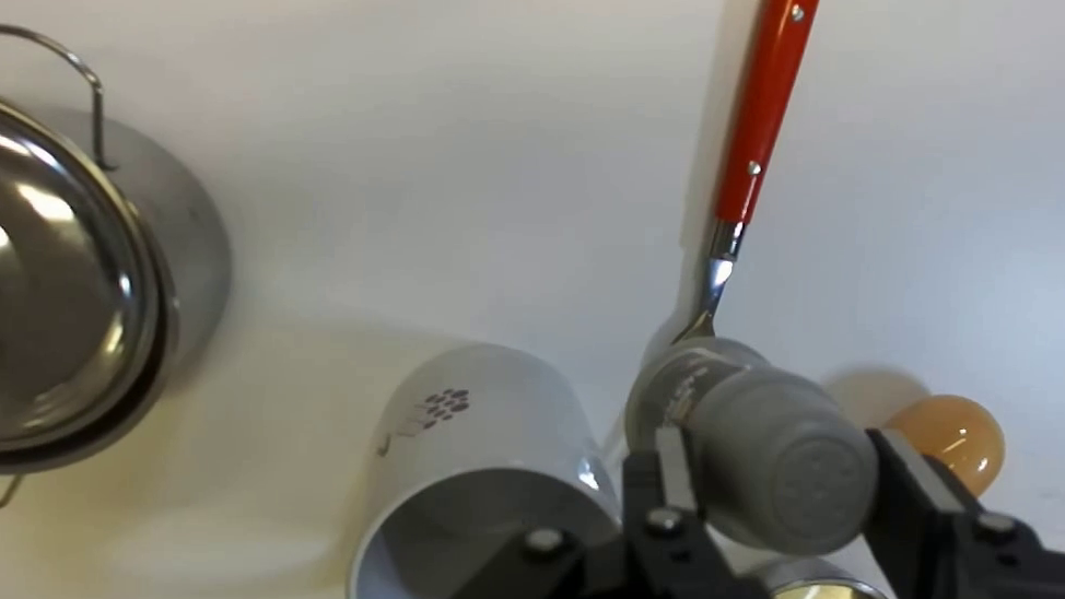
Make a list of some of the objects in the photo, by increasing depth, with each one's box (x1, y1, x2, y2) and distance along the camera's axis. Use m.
- red handled utensil: [674, 0, 818, 343]; 0.298 m
- brown egg: [886, 395, 1005, 496]; 0.312 m

